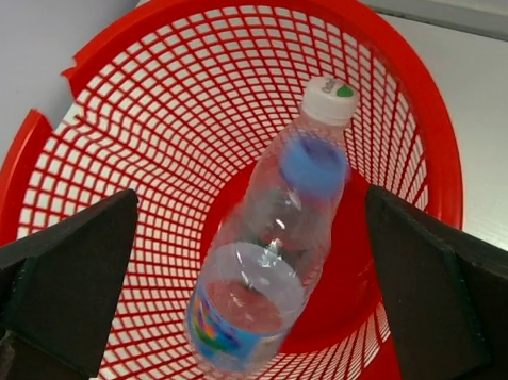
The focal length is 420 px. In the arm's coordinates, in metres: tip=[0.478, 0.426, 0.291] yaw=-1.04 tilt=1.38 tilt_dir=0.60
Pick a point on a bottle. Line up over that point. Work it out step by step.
Bottle: pixel (261, 269)
Spot straight below the gripper: (313, 255)
Gap right in the image ~ -0.026 m
Gap up in the image ~ -0.008 m
Image right, in the arm's axes = (cos(yaw), sin(yaw)) = (cos(-1.04), sin(-1.04)) = (0.506, -0.862)
Image up, in the arm's axes = (-sin(yaw), cos(yaw)) = (0.862, 0.506)
Move = gap right * image right + gap up * image up = -0.026 * (0.506, -0.862) + (-0.008) * (0.862, 0.506) = (-0.020, 0.018) m
Target = tip + move = (0.478, 0.426) + (-0.020, 0.018) = (0.458, 0.444) m
Distance to move = sqrt((-0.020)**2 + 0.018**2) = 0.027 m
Lined up to begin with (within 0.02 m)? 0.027 >= 0.02, so no
